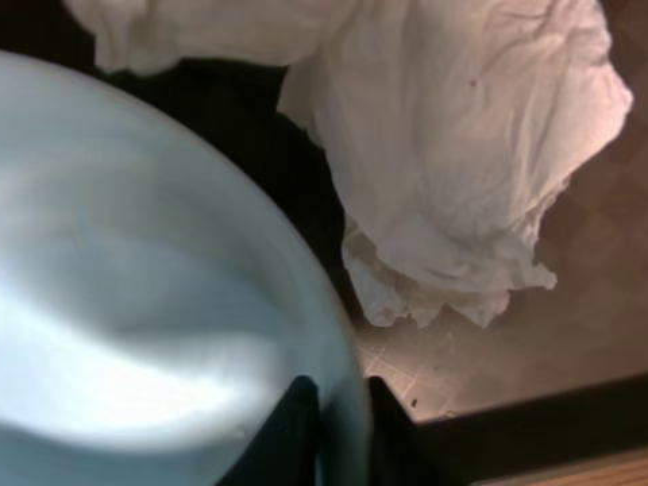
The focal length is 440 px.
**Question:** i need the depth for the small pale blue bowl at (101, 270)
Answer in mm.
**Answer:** 107 mm.

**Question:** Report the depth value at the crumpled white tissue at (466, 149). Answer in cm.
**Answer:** 8.3 cm.

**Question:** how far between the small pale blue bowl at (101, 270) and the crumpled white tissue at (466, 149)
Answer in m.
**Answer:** 0.088 m.

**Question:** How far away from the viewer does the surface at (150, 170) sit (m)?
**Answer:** 0.098 m.

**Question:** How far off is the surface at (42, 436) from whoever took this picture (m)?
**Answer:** 0.117 m.

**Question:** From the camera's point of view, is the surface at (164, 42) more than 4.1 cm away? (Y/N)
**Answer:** Y.

